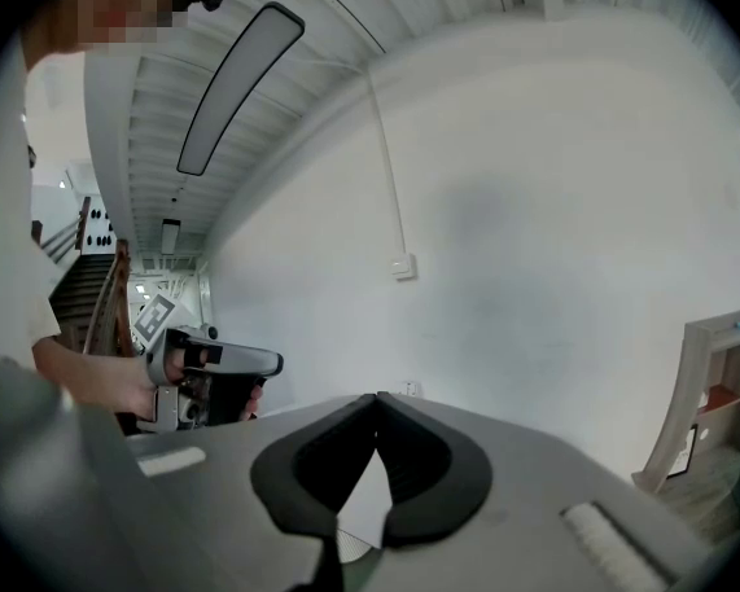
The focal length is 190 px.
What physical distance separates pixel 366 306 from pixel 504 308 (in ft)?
1.724

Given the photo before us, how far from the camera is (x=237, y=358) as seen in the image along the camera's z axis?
17.1 cm

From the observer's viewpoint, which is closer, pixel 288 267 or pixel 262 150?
pixel 288 267

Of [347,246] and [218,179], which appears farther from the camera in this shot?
[218,179]

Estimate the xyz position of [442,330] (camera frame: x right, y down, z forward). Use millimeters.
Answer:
(252, 122, 652)

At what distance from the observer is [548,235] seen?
0.435m

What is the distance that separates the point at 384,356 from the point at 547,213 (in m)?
0.773

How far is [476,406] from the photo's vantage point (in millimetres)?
587

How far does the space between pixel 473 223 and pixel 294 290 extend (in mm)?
981

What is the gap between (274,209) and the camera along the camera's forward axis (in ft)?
4.037

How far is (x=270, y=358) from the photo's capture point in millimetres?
184

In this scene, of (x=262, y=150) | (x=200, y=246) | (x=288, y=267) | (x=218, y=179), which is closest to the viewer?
(x=288, y=267)

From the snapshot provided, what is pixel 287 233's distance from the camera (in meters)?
1.145

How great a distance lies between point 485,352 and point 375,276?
498 mm

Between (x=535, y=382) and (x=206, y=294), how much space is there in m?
3.800

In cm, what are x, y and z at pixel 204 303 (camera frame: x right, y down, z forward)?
(-285.4, 13.2, 281.2)

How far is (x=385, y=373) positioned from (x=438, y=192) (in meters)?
0.740

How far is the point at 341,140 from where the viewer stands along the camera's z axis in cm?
85.6

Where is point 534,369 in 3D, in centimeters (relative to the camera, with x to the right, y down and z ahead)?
(51.1, 23.1, 47.8)

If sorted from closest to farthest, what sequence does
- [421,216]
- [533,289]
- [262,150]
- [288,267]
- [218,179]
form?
[533,289] < [421,216] < [288,267] < [262,150] < [218,179]

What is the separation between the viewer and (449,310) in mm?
634

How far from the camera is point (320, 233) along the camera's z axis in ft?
3.168
